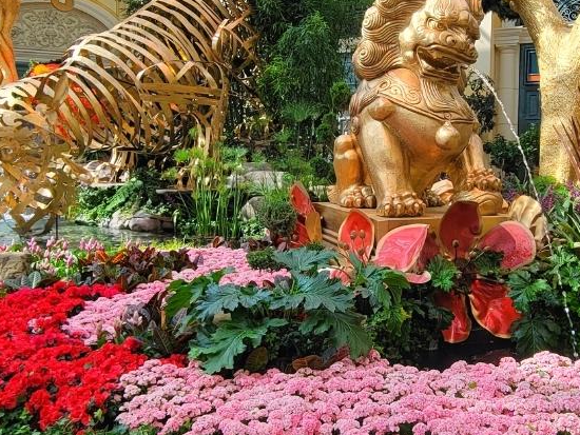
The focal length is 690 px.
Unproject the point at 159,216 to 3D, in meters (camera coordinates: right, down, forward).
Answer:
(-1.55, -0.01, 8.15)

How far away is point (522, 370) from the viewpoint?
255 centimetres

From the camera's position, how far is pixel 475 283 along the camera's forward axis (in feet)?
11.0

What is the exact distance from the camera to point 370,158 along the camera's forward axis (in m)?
3.78

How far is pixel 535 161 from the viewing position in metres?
11.5

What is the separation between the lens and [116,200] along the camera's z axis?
354 inches

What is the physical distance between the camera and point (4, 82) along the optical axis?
8700 mm

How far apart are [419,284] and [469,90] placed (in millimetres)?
9842

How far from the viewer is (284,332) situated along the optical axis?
106 inches

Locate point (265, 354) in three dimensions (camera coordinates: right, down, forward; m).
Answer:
(-0.09, 0.50, 2.53)

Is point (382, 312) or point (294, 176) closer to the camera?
point (382, 312)

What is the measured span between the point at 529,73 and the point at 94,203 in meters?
8.63

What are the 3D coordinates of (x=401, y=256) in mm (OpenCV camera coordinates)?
(530, 185, 3321)

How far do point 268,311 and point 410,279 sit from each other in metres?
0.78

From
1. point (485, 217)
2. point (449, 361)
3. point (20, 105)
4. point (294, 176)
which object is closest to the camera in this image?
point (449, 361)

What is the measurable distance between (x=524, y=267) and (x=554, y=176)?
20.0ft

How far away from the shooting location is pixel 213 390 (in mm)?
2295

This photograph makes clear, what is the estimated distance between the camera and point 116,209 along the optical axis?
8920mm

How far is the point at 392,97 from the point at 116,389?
2133 millimetres

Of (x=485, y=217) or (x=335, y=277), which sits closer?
(x=335, y=277)

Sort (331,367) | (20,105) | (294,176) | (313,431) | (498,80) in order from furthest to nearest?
(498,80) > (294,176) > (20,105) > (331,367) > (313,431)

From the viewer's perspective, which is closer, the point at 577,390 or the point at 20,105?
the point at 577,390

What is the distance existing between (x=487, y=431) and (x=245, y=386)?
820 mm
